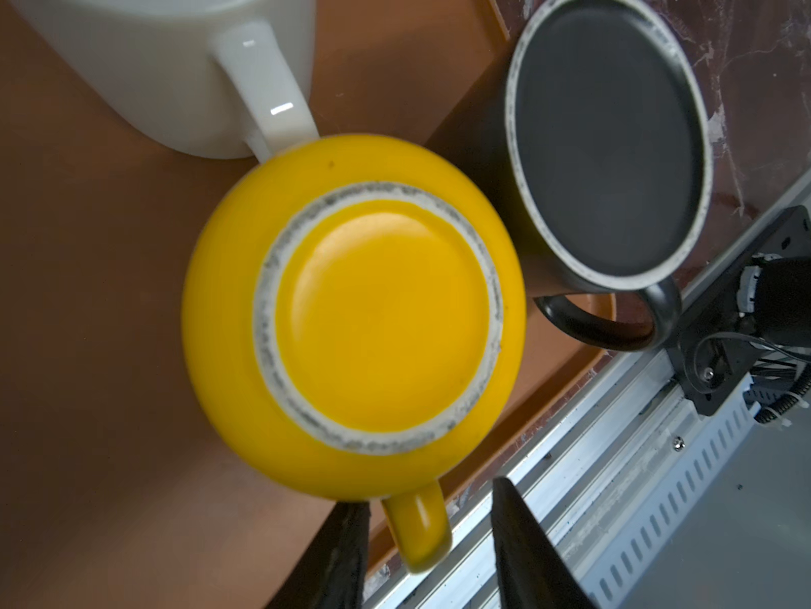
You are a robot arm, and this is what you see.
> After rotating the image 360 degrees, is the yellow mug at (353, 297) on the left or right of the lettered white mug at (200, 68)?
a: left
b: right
b
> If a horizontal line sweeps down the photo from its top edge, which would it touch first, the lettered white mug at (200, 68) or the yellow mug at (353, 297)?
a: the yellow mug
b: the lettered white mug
b
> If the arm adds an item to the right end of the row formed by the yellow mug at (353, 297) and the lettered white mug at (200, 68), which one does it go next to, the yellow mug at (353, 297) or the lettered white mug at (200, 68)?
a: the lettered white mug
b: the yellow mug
b
